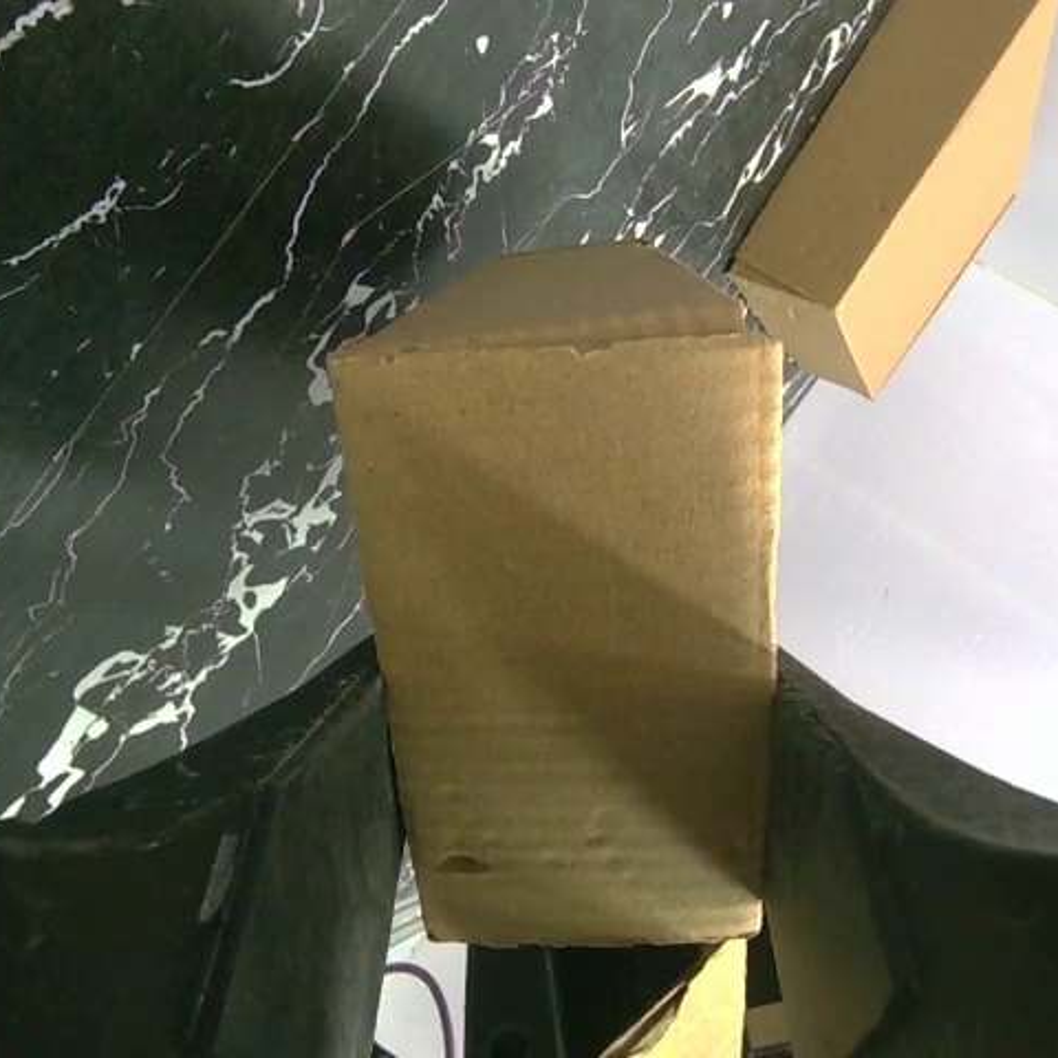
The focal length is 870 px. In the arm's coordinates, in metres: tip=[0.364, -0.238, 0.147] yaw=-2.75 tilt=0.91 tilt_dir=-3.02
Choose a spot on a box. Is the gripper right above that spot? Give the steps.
Box: at (558, 430)
Where the gripper would land: (127, 295)
Gap right in the image ≈ 0.004 m
Gap up in the image ≈ 0.056 m (as if seen from straight overhead; perspective puts the point's pixel below the landing spot)
Image right, in the arm's axes = (cos(yaw), sin(yaw)) = (cos(-2.75), sin(-2.75)) = (-0.924, -0.382)
Image up, in the arm's axes = (-sin(yaw), cos(yaw)) = (0.382, -0.924)
Move = gap right × image right + gap up × image up = 0.004 × (-0.924, -0.382) + 0.056 × (0.382, -0.924) = (0.018, -0.053) m
Target = tip + move = (0.364, -0.238) + (0.018, -0.053) = (0.382, -0.291) m
Length of the move = √(0.018² + (-0.053)²) = 0.056 m
Lined up (within 0.02 m)? 0.056 ≥ 0.02, so no
